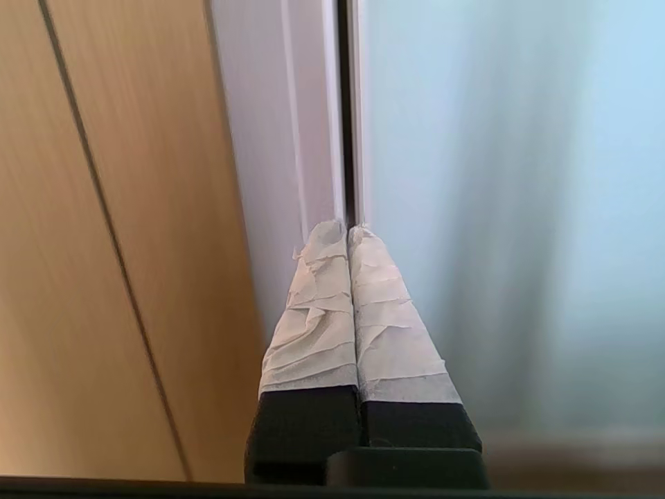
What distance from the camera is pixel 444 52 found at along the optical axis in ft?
2.081

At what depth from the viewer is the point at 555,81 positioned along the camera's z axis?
650mm

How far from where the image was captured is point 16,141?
0.507 meters

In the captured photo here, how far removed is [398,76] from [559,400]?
0.723m

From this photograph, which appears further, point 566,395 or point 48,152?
point 566,395

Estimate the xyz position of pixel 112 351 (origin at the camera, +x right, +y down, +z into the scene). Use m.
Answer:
(-0.330, 0.152, 0.652)

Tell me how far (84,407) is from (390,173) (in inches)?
24.76

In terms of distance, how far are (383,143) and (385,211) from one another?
11.1 cm

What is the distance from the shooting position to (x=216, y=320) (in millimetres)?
625

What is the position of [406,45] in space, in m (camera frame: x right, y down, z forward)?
(0.102, -0.282, 0.630)

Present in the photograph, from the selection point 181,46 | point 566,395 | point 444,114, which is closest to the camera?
point 181,46

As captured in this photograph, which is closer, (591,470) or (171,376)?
(171,376)

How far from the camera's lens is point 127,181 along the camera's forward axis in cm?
52.9

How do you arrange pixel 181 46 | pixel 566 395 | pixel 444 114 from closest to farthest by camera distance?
1. pixel 181 46
2. pixel 444 114
3. pixel 566 395

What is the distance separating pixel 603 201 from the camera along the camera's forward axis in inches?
28.75

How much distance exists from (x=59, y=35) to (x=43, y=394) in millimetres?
556

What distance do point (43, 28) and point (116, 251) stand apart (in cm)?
26.6

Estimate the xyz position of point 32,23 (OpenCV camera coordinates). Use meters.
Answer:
(-0.318, -0.240, 0.455)

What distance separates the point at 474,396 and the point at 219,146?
0.725 m

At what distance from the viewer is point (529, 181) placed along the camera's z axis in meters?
0.717

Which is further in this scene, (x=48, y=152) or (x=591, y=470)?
(x=591, y=470)

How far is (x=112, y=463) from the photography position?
2.554 feet

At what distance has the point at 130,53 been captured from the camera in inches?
18.61
